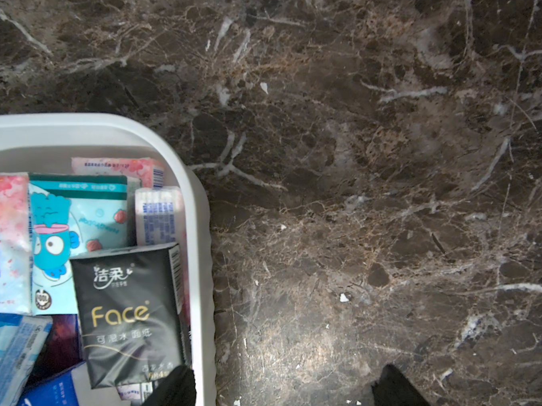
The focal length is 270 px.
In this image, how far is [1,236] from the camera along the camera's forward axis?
0.152 m

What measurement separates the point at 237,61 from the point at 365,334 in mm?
213

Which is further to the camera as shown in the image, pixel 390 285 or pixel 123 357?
pixel 390 285

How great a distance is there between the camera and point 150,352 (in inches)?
5.21

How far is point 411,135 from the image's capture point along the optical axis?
7.73 inches

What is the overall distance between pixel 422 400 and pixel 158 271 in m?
0.116

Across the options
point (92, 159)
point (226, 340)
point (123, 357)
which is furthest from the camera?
point (226, 340)

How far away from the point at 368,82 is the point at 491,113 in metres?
0.091

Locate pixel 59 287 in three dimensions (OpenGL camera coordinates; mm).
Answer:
(-116, -44, -151)

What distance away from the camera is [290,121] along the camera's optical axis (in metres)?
0.202

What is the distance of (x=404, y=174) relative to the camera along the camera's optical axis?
0.646 feet

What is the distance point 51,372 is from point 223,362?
0.386 ft

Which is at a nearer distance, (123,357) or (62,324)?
(123,357)

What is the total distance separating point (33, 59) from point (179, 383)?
25.2 cm

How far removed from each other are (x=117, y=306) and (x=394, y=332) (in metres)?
0.188

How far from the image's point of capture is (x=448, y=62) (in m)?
0.194

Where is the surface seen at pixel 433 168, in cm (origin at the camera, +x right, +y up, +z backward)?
(12.0, 2.3, -19.5)

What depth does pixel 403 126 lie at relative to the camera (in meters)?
0.197

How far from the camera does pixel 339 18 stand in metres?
0.199

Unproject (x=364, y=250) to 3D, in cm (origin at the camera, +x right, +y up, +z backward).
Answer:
(7.1, -3.4, -19.9)

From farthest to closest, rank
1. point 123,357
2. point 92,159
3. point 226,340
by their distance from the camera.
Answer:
1. point 226,340
2. point 92,159
3. point 123,357

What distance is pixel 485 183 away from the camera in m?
0.193
